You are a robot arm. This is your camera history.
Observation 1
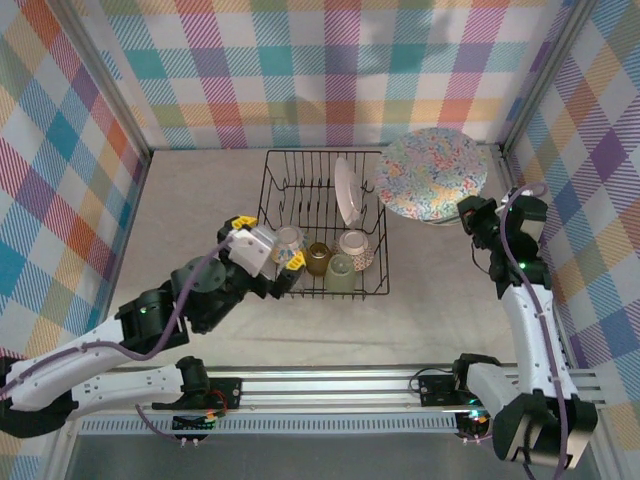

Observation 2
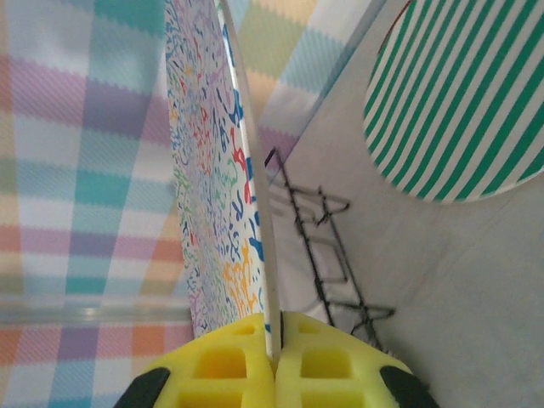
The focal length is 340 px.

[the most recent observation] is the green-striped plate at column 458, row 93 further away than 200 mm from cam yes
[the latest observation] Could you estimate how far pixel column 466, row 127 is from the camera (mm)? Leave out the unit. 310
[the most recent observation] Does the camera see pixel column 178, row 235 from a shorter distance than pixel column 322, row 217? no
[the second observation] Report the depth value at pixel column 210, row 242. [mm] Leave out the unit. 171
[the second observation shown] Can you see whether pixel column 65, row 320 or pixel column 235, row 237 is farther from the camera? pixel column 65, row 320
